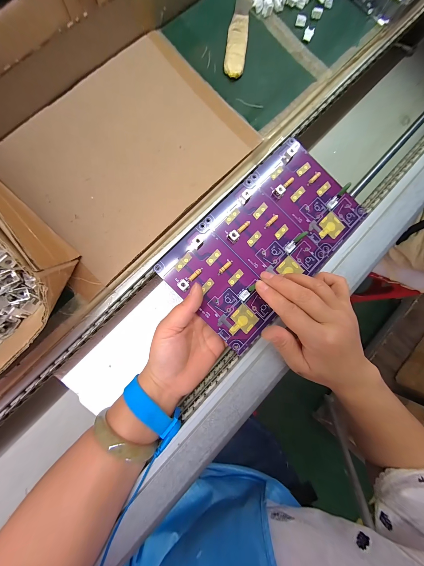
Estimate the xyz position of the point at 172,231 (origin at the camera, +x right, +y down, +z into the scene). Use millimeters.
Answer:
(-45, -59, 233)

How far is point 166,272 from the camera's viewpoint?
0.784 ft

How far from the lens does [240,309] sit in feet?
0.800

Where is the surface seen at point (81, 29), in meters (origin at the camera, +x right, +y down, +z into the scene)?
(-0.127, -0.247, 0.200)

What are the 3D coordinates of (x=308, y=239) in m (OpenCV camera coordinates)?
(0.123, -0.055, 0.261)

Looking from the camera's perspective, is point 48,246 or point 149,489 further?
point 149,489

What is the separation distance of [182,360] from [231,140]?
10.15 inches

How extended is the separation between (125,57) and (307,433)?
1.534 meters

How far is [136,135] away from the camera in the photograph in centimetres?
23.0

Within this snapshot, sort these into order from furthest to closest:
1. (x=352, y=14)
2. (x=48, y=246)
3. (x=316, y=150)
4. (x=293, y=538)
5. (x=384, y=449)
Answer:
(x=316, y=150) > (x=352, y=14) > (x=384, y=449) > (x=293, y=538) > (x=48, y=246)

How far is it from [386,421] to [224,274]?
0.254 metres

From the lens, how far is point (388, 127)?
42.6cm

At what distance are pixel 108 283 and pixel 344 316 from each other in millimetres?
241

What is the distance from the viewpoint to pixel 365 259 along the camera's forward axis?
25.4cm

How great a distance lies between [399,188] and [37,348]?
0.475 metres

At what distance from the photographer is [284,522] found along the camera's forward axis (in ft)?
0.727

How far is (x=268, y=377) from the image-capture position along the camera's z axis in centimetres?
22.8

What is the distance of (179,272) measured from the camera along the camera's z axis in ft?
0.788

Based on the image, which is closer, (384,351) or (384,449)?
(384,449)

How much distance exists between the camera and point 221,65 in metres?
0.257

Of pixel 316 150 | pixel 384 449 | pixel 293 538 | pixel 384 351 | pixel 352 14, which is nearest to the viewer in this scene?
pixel 293 538

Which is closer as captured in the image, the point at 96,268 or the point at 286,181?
the point at 96,268

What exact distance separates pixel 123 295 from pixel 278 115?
29.0 centimetres
